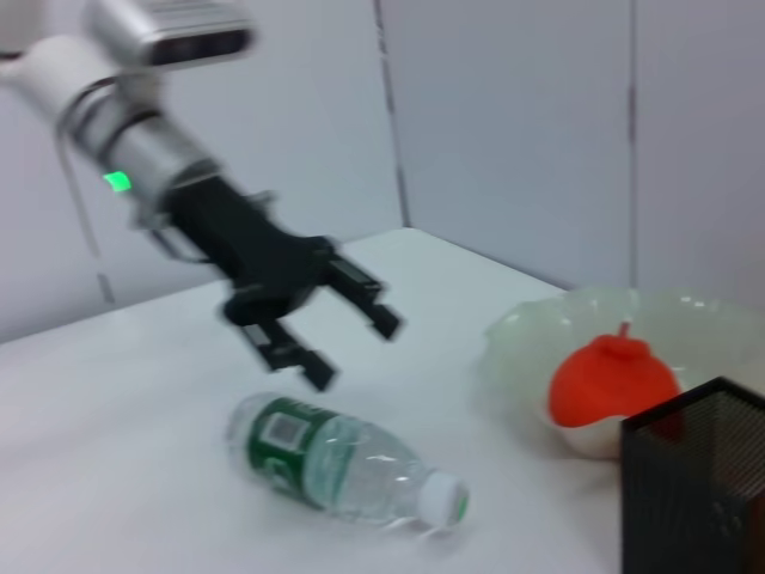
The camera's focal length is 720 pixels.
> Which border of the frame, left or right, lies nearest the pen holder near (695, 449)?
Right.
> If the robot turns its camera a little to the right, does the pen holder near (695, 449) move toward the middle of the view?
Yes.
